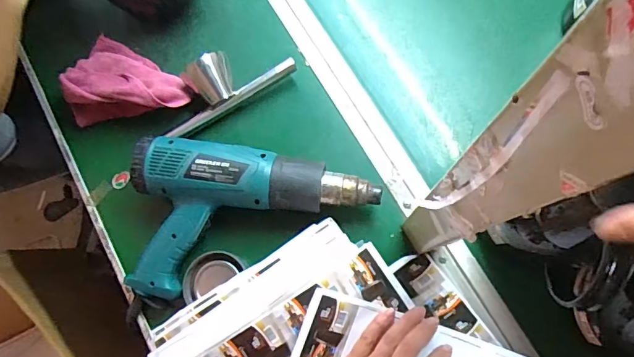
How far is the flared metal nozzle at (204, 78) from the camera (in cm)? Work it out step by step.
Edges: (196, 58), (227, 99)
True size ≈ 6.4 cm
Apparent size = sqrt((227 - 196)^2 + (99 - 58)^2) = 51 px
Focal length ≈ 440 px
Depth = focal length * true size / apparent size = 440 * 6.4 / 51 = 55.2 cm
